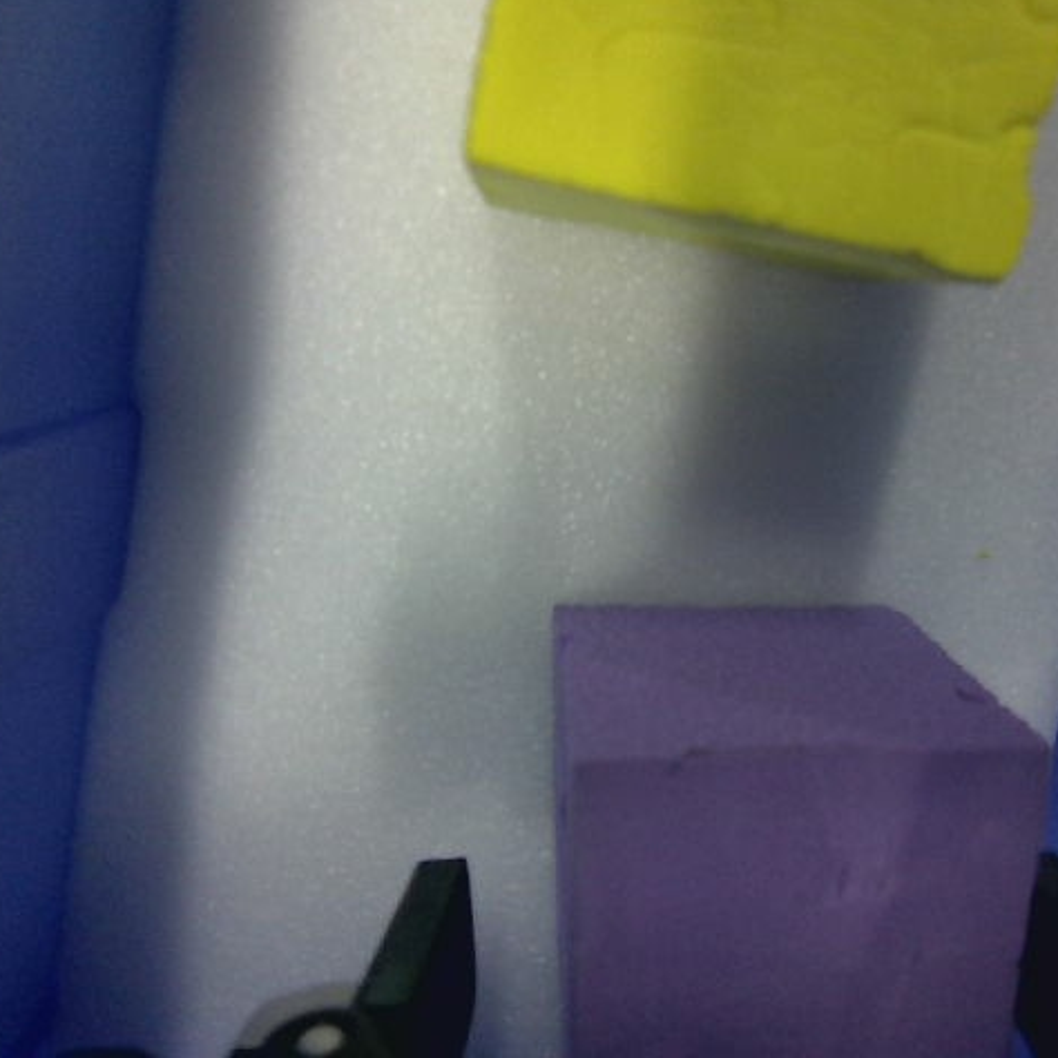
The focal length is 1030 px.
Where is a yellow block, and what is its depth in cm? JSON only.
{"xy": [771, 112], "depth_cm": 10.7}
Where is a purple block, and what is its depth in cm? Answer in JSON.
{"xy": [802, 835], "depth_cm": 12.6}
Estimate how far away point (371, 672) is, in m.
0.177
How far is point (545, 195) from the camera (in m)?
0.123
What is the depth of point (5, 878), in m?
0.154
